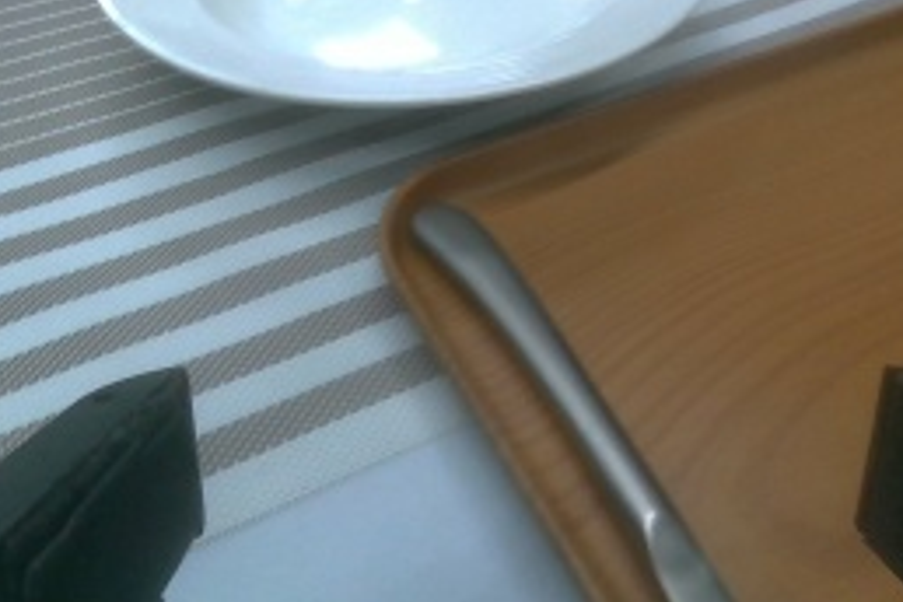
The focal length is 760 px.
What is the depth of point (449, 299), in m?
0.20
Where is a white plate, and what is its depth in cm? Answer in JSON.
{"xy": [344, 19], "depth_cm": 27.6}
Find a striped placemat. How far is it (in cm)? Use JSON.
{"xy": [78, 222], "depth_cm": 22.1}
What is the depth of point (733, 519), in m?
0.16
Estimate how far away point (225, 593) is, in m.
0.16
